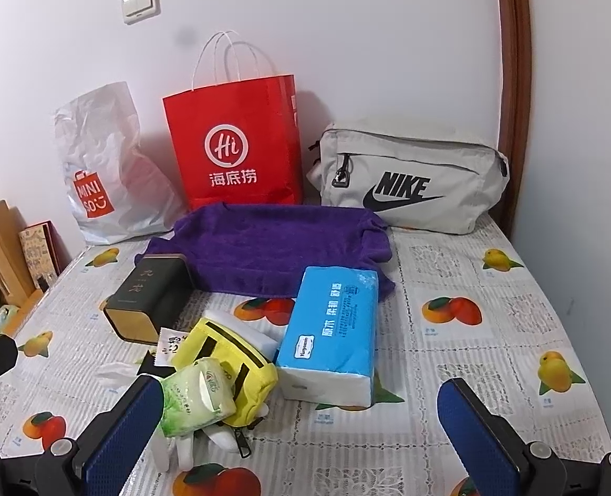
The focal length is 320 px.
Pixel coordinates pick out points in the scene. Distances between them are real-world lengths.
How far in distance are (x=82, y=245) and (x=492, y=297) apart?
41.22 inches

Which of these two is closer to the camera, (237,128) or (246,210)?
(237,128)

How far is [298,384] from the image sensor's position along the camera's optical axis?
0.281m

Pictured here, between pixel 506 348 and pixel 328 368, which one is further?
pixel 506 348

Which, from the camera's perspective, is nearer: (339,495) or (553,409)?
(339,495)

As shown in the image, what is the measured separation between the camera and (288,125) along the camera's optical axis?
56.8 cm

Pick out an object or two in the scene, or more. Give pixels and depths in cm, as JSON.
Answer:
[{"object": "green tissue pack", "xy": [197, 397], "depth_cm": 23.6}, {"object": "dark tin", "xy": [147, 298], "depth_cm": 35.7}, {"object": "purple towel", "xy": [272, 243], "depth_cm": 55.1}]

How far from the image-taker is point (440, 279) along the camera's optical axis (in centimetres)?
44.3

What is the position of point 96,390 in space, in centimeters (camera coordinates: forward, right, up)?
(30.5, -25.7, -16.6)

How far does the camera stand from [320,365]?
0.269m

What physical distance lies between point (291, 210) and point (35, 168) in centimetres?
79.7

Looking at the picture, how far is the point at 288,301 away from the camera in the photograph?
16.96 inches

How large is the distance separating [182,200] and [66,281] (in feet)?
0.996

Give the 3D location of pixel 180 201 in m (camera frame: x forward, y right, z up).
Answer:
(0.655, -0.266, 0.105)

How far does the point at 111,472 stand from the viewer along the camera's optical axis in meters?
0.058

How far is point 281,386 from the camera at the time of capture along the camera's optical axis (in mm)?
288

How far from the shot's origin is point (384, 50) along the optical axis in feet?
1.880

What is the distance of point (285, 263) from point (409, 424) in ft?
0.996
